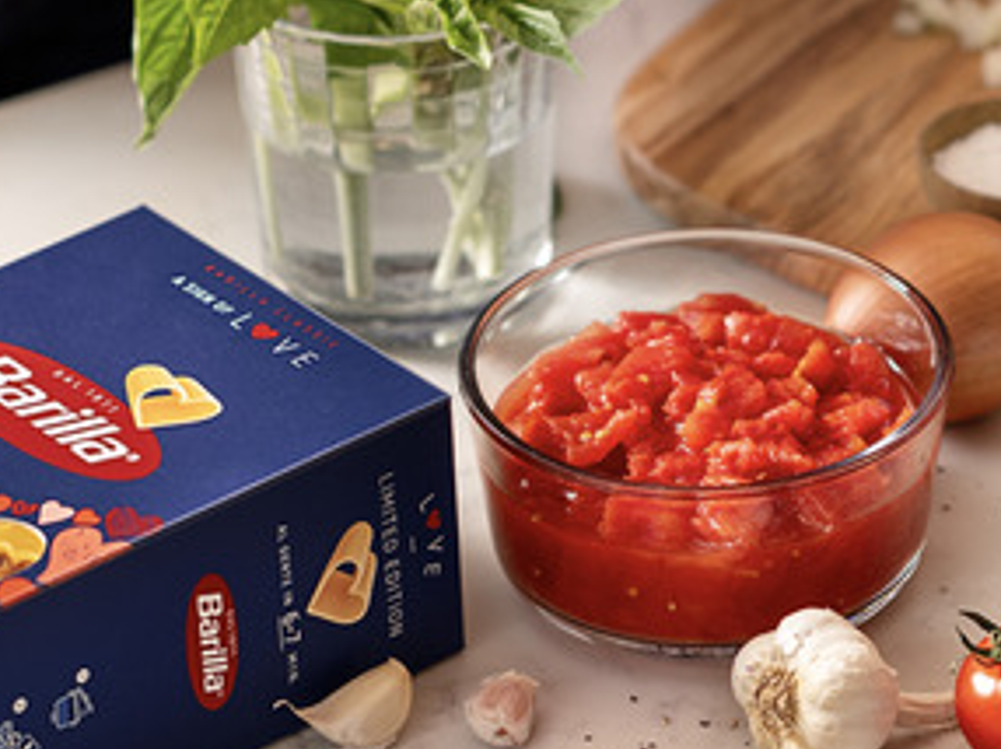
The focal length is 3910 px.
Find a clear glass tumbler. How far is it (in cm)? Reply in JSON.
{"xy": [397, 173], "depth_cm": 105.8}
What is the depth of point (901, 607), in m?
1.001
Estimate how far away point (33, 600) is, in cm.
88.3
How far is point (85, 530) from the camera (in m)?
0.901
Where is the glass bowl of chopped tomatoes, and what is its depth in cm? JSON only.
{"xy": [705, 435], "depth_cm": 96.6}
